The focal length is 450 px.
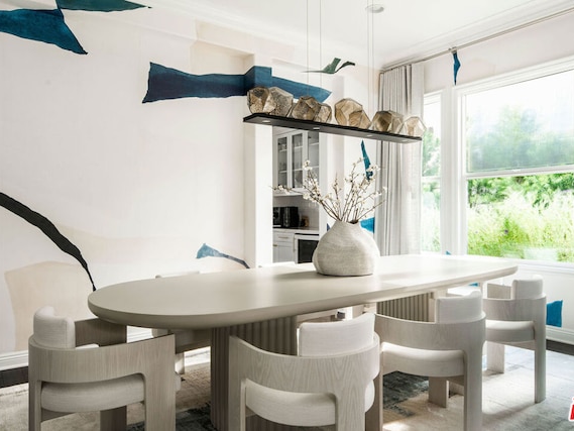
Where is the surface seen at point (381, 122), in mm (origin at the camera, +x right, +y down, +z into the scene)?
(645, -631, 3042)

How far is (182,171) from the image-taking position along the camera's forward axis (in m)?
3.90

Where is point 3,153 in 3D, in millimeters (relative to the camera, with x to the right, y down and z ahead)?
(-1952, -424, 3127)

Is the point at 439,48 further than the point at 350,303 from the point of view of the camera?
Yes

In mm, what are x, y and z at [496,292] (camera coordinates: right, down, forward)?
(1323, 483, 2810)

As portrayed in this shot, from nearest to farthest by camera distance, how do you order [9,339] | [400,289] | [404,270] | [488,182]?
[400,289]
[404,270]
[9,339]
[488,182]

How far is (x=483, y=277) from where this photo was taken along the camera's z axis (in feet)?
7.77

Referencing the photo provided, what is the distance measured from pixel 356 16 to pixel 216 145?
1695mm

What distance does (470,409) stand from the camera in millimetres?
1906

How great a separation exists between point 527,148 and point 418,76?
4.50 ft

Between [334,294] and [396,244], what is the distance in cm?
313

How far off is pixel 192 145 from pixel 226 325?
2.73 meters

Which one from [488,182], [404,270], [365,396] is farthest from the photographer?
[488,182]

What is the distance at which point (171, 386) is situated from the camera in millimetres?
1648

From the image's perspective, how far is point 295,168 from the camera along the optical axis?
5.90 metres

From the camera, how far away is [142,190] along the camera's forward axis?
3.69 meters

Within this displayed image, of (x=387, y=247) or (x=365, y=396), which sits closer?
(x=365, y=396)

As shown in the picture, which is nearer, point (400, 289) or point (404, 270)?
point (400, 289)

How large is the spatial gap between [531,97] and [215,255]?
3.14 m

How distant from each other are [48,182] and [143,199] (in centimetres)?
70

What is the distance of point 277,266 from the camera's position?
2773 mm

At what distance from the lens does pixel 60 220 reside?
335cm

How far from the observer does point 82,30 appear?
341cm
